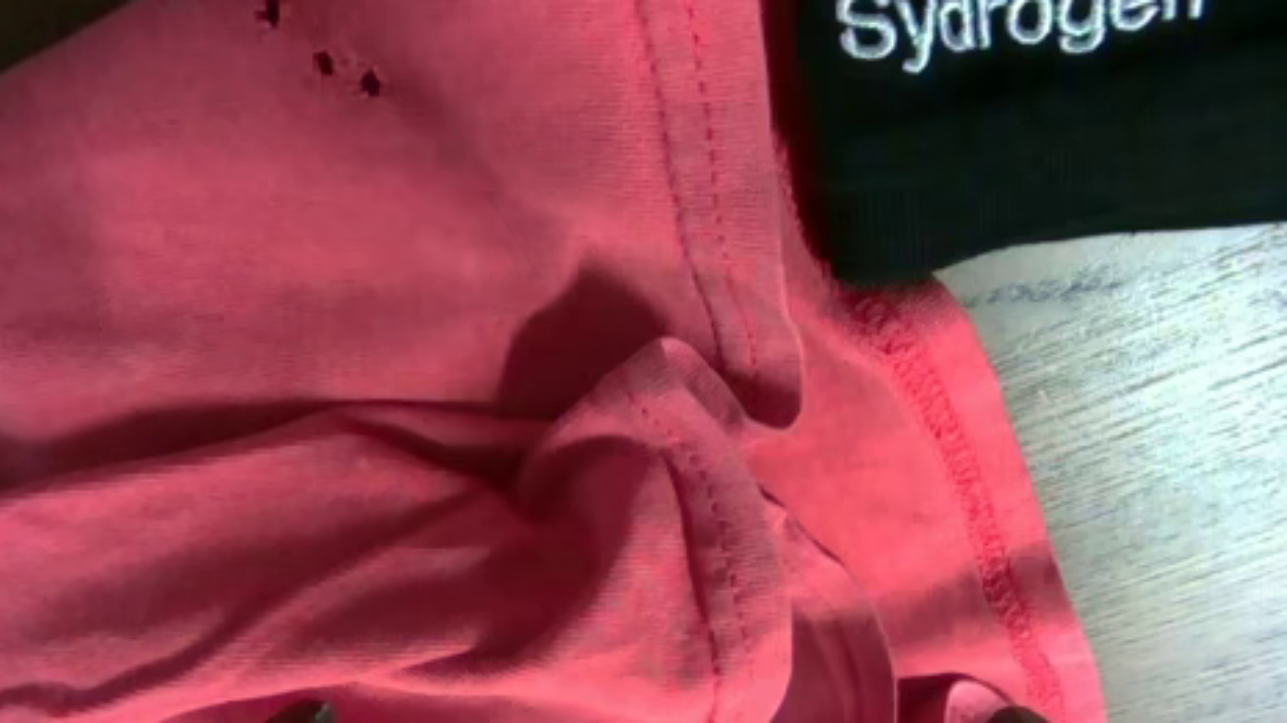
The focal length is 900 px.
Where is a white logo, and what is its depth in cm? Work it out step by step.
Position in the image: (1100, 6)
Endpoints: (843, 32), (1205, 4)
Size in the image = √((1205 - 843)² + (32 - 4)²) = 363 px
Actual size ≈ 5.0 cm
Distance = focal length × actual size / size in the image = 900 × 5.0 / 363 = 12.4 cm
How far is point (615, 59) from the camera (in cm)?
12.3
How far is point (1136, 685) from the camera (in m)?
0.205
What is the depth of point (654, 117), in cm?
12.6
